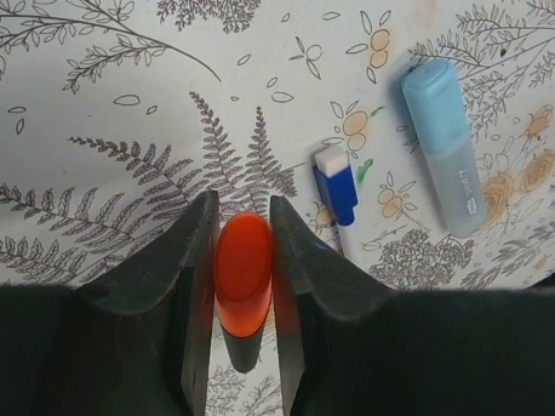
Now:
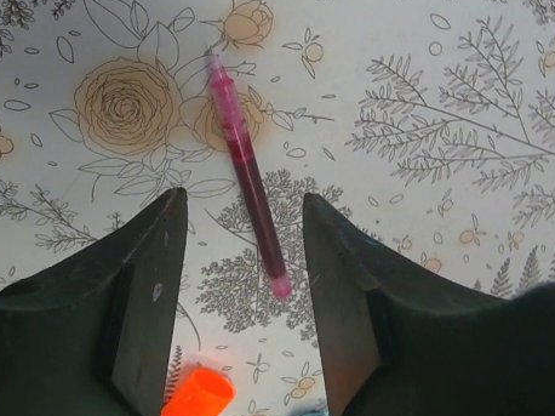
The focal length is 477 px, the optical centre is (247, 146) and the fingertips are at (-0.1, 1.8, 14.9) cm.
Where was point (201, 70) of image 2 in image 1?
out of view
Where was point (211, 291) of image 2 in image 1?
out of view
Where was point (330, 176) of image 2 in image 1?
out of view
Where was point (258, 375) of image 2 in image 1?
[316, 67]
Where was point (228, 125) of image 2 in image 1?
out of view
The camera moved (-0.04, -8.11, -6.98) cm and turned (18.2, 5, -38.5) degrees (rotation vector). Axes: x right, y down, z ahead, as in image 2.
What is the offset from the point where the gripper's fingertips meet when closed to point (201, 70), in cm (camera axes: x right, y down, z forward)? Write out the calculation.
Same point in image 1: out of view, so can't triangulate
Estimated depth ≈ 18.4 cm
Right of the camera = (x − centre x) × depth ÷ focal length = (201 − 247) × 18.4 ÷ 477 = -1.8 cm
Down from the camera = (y − centre y) × depth ÷ focal length = (70 − 146) × 18.4 ÷ 477 = -2.9 cm
Offset = (right, down, depth) − fingertips = (-1.8, -2.9, 18.4) − (-0.1, 1.8, 14.9) = (-1.7, -4.7, 3.5) cm
Between the fingers? no
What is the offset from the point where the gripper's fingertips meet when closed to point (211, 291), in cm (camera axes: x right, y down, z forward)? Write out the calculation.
Same point in image 1: out of view, so can't triangulate
Estimated depth ≈ 22.5 cm
Right of the camera = (x − centre x) × depth ÷ focal length = (211 − 247) × 22.5 ÷ 477 = -1.7 cm
Down from the camera = (y − centre y) × depth ÷ focal length = (291 − 146) × 22.5 ÷ 477 = 6.8 cm
Offset = (right, down, depth) − fingertips = (-1.7, 6.8, 22.5) − (-0.1, 1.8, 14.9) = (-1.6, 5.0, 7.6) cm
Between the fingers? no
